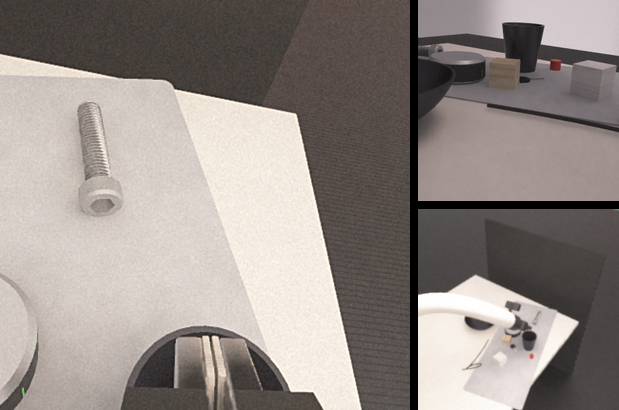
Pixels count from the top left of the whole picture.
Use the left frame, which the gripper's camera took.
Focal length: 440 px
- sideways move to the bolt: left 66 millimetres
- tool-frame up/down offset to the bolt: up 56 millimetres
- the bolt along-axis offset from the jaw tips: 169 millimetres
